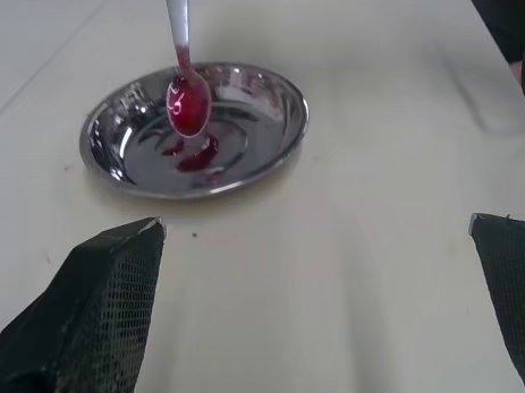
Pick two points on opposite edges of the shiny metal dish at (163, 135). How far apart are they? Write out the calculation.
True size ≈ 13.6 cm
Edges: (81, 149), (307, 113)
Size in pixels = sqrt((307 - 81)^2 + (149 - 113)^2) = 229 px
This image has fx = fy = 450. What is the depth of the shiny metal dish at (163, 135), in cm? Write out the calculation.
Depth = focal length * true size / size in pixels = 450 * 13.6 / 229 = 26.7 cm
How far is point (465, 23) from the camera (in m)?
0.410
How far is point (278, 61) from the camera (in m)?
0.369
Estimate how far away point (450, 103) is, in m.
0.313
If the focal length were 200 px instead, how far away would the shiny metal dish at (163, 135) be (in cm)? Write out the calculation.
Depth = focal length * true size / size in pixels = 200 * 13.6 / 229 = 11.9 cm
